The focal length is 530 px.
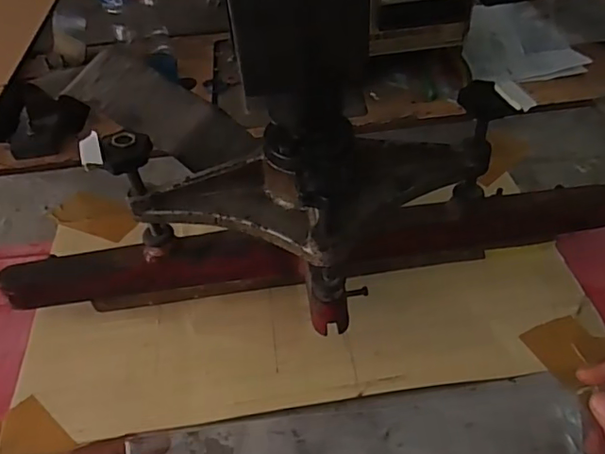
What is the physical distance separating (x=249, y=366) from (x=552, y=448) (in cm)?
21.2

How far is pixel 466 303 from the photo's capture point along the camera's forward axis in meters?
0.433

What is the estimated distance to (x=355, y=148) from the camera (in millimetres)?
354

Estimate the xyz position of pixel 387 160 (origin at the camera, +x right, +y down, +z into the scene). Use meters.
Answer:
(0.058, -0.046, 0.361)

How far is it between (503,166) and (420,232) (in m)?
0.176

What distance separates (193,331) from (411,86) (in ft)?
1.352

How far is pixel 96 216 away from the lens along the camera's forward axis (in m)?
0.536

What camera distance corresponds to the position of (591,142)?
559 millimetres

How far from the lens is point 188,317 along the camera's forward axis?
1.438ft

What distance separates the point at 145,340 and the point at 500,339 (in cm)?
27.8

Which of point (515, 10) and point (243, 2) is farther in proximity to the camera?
point (515, 10)

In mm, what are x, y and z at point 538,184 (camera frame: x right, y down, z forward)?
(234, -42, 522)

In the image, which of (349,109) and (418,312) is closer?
(418,312)

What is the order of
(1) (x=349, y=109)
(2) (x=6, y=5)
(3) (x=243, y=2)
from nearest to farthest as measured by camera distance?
(3) (x=243, y=2) < (1) (x=349, y=109) < (2) (x=6, y=5)

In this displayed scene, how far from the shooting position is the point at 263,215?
0.352m

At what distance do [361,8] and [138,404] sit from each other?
30.8cm

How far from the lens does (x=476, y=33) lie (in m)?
0.735

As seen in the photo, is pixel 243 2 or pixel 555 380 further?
pixel 555 380

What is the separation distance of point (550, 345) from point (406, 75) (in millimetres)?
396

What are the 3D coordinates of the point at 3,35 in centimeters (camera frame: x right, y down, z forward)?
(-50.9, -32.6, 88.8)

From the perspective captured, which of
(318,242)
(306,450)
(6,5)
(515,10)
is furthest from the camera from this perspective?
(6,5)

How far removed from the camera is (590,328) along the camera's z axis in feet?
1.334

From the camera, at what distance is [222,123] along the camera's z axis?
1.395 feet
